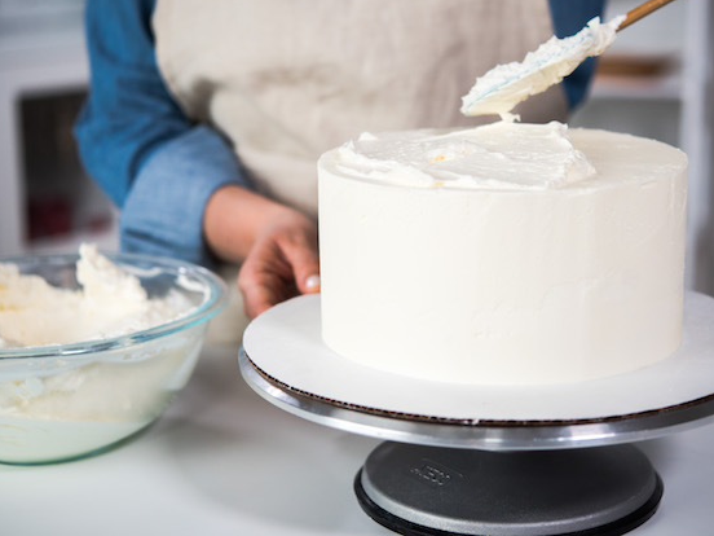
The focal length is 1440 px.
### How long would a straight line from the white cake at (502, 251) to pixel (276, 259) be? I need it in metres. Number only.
0.306

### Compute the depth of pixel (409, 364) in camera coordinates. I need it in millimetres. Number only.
836

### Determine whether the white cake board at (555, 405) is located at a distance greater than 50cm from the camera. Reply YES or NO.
YES.

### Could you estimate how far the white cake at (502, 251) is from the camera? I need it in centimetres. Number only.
80.5

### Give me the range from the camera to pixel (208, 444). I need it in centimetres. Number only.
93.5

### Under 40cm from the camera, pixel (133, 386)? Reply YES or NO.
NO.

